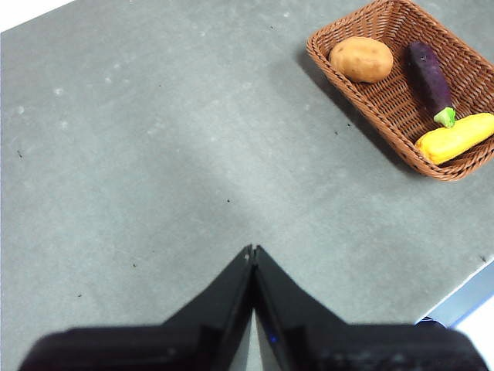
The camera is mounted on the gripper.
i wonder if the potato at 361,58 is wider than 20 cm no
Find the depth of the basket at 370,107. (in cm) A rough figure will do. 47
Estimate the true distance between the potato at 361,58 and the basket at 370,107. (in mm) 87
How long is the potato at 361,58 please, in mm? 93
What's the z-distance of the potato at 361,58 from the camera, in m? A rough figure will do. 0.51
